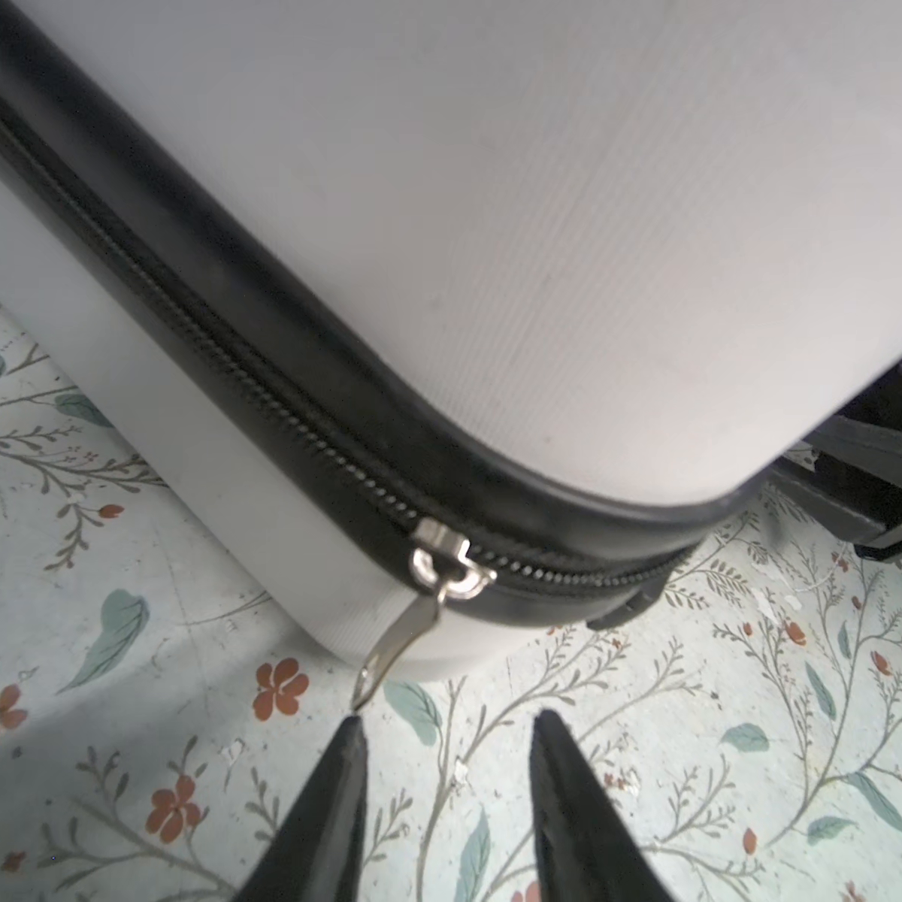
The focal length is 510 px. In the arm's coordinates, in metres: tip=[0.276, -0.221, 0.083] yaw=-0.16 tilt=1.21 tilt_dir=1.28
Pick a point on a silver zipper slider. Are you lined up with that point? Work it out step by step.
Silver zipper slider: at (440, 543)
Going straight down, the gripper lands at: (356, 808)
Offset right in the image: about -0.014 m (measured in the arm's xy plane; from this camera angle, the point appears right of the landing spot)
Offset up in the image: about 0.016 m
Image right, in the arm's axes = (cos(yaw), sin(yaw)) = (cos(-0.16), sin(-0.16)) = (0.987, -0.159)
Image up, in the arm's axes = (-sin(yaw), cos(yaw)) = (0.159, 0.987)
Move = offset right * image right + offset up * image up = -0.014 * (0.987, -0.159) + 0.016 * (0.159, 0.987) = (-0.011, 0.018) m
Target = tip + move = (0.276, -0.221) + (-0.011, 0.018) = (0.265, -0.203) m
Distance to move = sqrt((-0.011)^2 + 0.018^2) = 0.021 m
Lined up (within 0.02 m)? 0.021 >= 0.02, so no
